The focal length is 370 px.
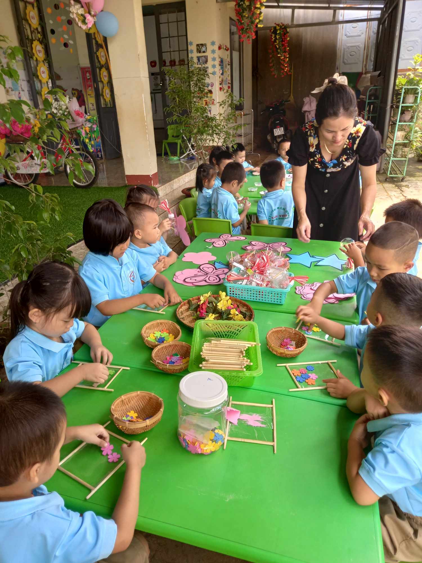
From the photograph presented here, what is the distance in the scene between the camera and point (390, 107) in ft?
22.9

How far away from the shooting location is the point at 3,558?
0.75 m

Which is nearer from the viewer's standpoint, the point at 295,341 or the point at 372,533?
the point at 372,533

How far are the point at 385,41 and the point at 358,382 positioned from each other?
31.9ft

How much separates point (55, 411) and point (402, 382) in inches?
32.8

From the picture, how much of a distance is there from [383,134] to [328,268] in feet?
21.1

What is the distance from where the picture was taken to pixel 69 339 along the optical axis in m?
1.47

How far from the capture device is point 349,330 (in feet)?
4.59

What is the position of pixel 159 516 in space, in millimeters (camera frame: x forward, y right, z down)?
(844, -118, 531)

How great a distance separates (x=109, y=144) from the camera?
8125 mm

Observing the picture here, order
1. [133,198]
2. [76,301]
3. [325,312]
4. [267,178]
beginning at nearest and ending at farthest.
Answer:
[76,301], [325,312], [133,198], [267,178]

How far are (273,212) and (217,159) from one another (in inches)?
67.3

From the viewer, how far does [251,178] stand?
458 cm

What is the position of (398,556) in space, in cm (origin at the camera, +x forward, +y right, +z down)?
(102, 51, 75)

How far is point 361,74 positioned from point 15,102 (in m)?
10.9

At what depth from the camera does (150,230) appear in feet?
7.14

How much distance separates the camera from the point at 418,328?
43.0 inches

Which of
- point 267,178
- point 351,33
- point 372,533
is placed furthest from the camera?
point 351,33

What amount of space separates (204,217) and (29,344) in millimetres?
2415

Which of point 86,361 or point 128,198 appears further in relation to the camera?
point 128,198

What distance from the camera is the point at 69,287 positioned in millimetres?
1301

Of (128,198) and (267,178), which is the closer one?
(128,198)

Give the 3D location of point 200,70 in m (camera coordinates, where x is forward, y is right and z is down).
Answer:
(5.82, -0.17, -3.29)
